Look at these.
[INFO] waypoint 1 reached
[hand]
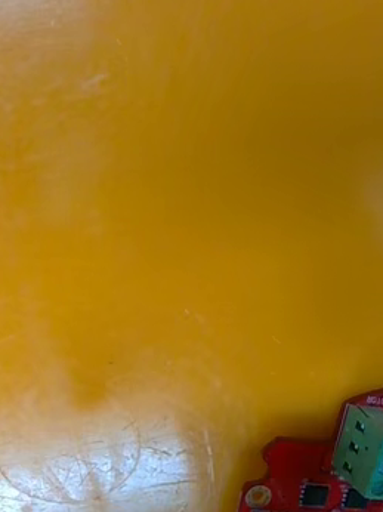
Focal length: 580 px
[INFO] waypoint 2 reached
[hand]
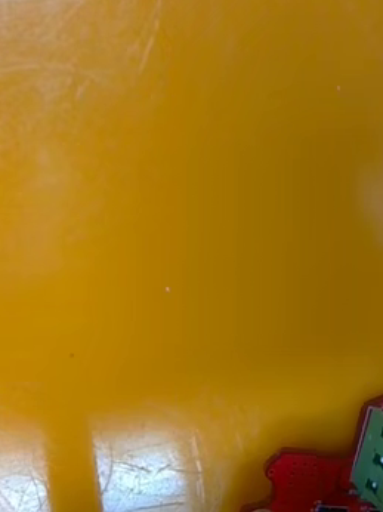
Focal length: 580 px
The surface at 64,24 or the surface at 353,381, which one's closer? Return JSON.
{"answer": "surface at 64,24"}
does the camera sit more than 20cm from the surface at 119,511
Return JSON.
{"answer": false}
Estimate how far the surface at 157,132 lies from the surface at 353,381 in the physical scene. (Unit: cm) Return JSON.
{"answer_cm": 5.6}
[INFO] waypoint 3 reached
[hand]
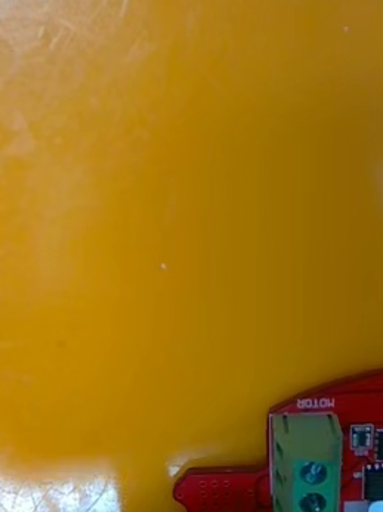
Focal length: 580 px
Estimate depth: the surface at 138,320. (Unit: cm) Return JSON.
{"answer_cm": 8.9}
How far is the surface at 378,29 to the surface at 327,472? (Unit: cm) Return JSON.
{"answer_cm": 6.4}
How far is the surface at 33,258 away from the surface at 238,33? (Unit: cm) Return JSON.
{"answer_cm": 4.1}
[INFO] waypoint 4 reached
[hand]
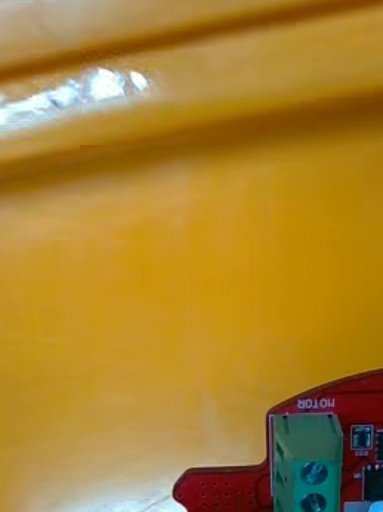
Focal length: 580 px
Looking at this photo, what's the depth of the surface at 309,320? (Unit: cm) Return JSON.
{"answer_cm": 20.0}
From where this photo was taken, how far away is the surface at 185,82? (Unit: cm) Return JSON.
{"answer_cm": 12.4}
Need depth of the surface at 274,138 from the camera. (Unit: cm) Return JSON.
{"answer_cm": 18.4}
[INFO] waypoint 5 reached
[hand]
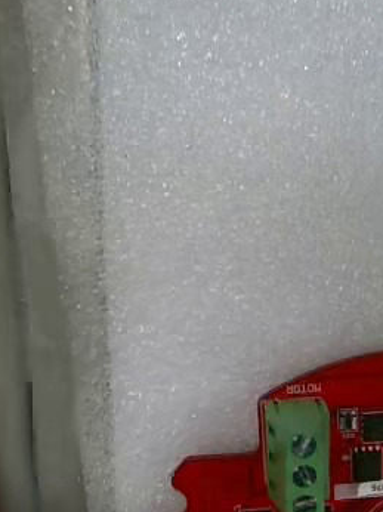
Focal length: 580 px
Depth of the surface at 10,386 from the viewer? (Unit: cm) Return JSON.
{"answer_cm": 9.5}
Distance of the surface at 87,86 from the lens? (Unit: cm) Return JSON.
{"answer_cm": 9.2}
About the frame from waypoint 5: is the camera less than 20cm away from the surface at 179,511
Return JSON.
{"answer": true}
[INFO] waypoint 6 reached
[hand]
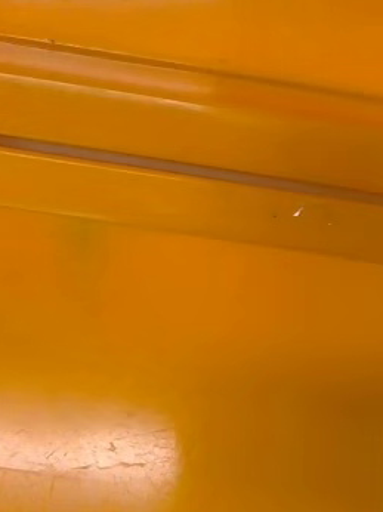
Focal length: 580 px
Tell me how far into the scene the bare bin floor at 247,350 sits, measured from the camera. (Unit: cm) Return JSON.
{"answer_cm": 22.9}
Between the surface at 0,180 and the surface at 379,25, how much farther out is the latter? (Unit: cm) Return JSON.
{"answer_cm": 4.0}
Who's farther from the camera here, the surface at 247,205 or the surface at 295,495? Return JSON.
{"answer": "surface at 295,495"}
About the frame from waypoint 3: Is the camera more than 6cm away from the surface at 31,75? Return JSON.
{"answer": true}
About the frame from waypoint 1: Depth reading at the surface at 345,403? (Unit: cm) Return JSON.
{"answer_cm": 12.9}
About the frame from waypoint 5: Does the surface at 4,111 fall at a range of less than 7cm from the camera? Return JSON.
{"answer": false}
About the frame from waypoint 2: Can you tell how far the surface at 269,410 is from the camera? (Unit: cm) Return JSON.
{"answer_cm": 10.4}
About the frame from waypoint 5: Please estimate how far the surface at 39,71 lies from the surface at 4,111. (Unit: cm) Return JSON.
{"answer_cm": 0.8}
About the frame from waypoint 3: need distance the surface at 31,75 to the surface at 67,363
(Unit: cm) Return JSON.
{"answer_cm": 4.1}
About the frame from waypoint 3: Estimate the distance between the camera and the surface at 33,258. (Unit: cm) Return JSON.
{"answer_cm": 8.5}
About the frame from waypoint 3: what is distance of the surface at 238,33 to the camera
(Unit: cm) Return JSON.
{"answer_cm": 7.9}
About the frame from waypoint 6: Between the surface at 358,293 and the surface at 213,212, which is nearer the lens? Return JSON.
{"answer": "surface at 213,212"}
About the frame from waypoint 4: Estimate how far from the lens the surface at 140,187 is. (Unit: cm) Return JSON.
{"answer_cm": 19.1}
